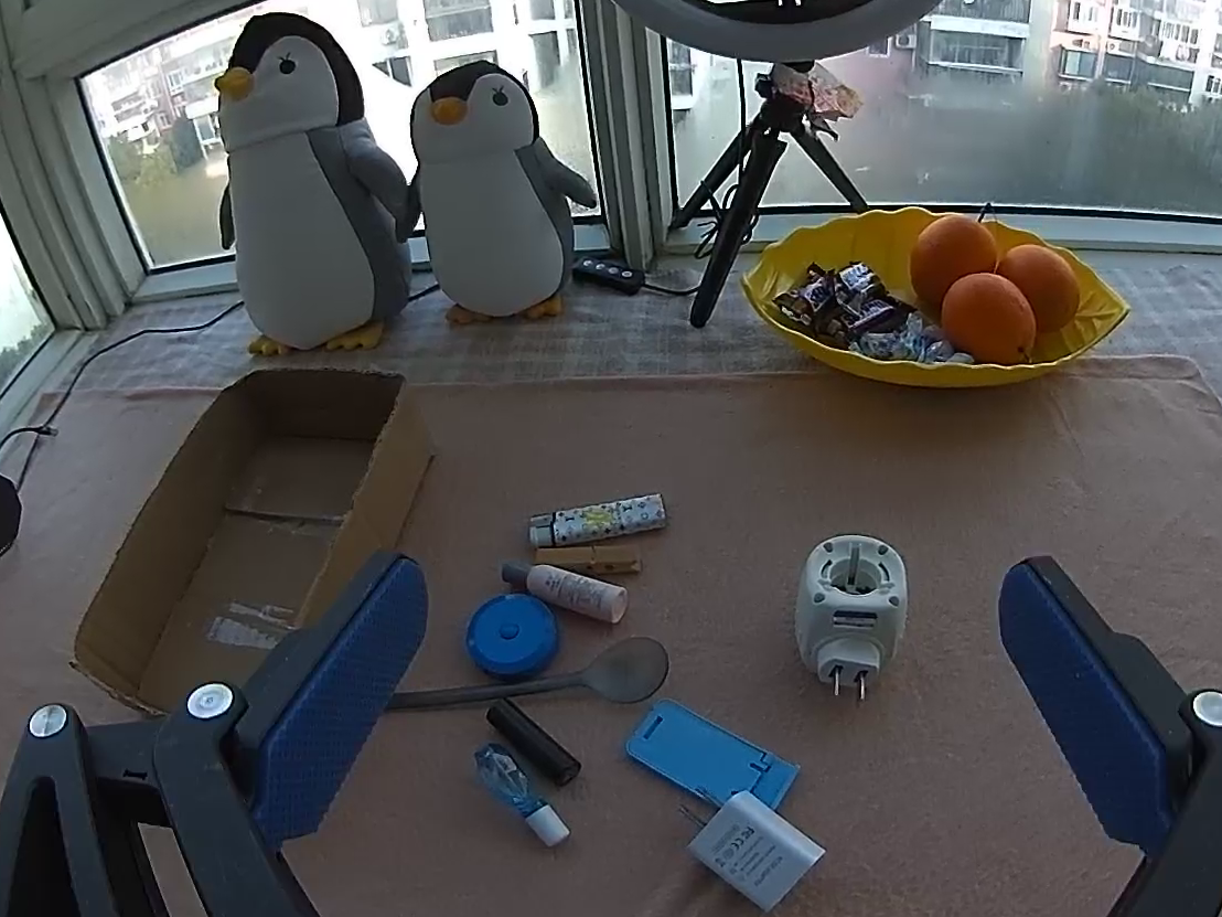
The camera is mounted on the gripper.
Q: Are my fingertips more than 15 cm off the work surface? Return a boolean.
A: true
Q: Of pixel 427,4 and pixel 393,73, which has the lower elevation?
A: pixel 393,73
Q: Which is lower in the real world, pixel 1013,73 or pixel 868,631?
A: pixel 868,631
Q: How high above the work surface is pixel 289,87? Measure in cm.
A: about 22.9 cm
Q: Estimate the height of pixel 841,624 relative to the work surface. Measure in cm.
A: about 4.1 cm
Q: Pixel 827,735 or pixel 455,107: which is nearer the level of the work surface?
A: pixel 827,735
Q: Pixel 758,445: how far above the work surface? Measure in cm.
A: about 0.0 cm
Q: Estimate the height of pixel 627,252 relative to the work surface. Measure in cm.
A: about 1.9 cm
